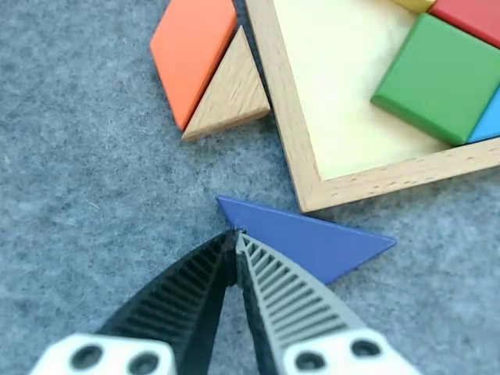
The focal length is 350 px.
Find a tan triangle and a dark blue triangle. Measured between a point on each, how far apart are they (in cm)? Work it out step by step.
Tan triangle: at (233, 101), depth ≈ 12.7 cm
Dark blue triangle: at (326, 249), depth ≈ 12.0 cm
Gap across the image ≈ 6.1 cm
Depth gap = 12.7 - 12.0 = 0.7 cm
Straight-line distance = √(gap across the image² + depth gap²) = √(6.1² + 0.7²) = 6.1 cm
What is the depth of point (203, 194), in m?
0.134
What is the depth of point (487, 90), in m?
0.121
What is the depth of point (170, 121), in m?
0.137
